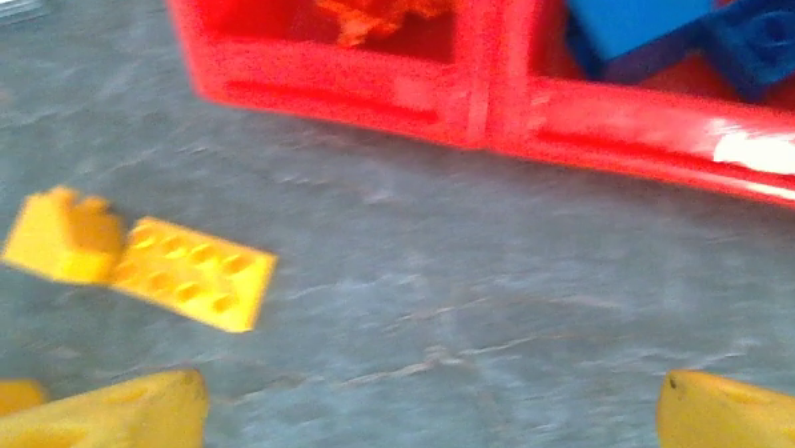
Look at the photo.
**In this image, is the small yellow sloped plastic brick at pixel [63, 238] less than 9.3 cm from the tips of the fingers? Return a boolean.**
False

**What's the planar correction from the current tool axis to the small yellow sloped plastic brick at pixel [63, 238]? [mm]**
Left: 147 mm, then down: 31 mm.

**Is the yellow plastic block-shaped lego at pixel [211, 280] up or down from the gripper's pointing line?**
Down.

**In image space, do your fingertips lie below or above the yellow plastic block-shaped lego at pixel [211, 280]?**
Below.

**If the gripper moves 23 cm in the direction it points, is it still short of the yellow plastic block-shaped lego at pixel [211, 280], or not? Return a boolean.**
False

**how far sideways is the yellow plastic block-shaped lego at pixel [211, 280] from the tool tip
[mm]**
Left: 89 mm.

